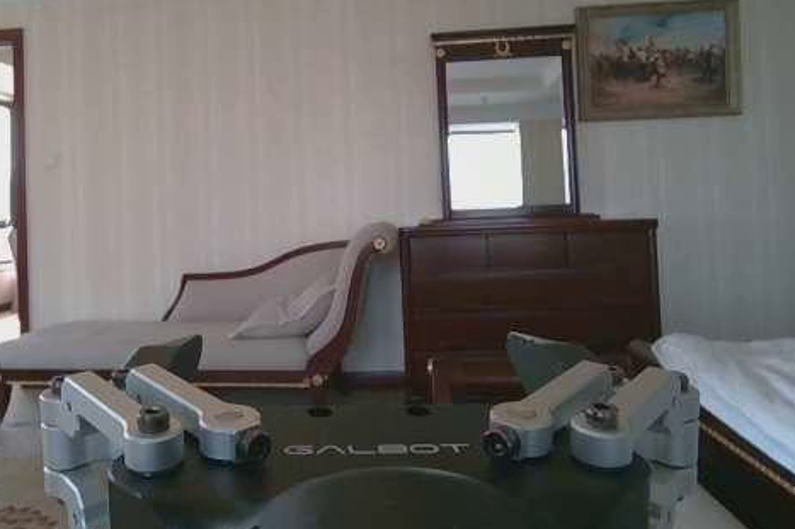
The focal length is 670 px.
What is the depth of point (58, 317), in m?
3.69
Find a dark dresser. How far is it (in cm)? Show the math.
Location: (531, 296)
Opposite edges: (404, 309), (657, 294)
Apparent size = sqrt((657 - 404)**2 + (309 - 294)**2) = 253 px
True size ~ 111.9 cm
Distance from the camera = focal length * true size / apparent size = 670 * 111.9 / 253 = 296.3 cm
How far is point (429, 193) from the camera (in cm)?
354.0
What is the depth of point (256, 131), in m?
3.64
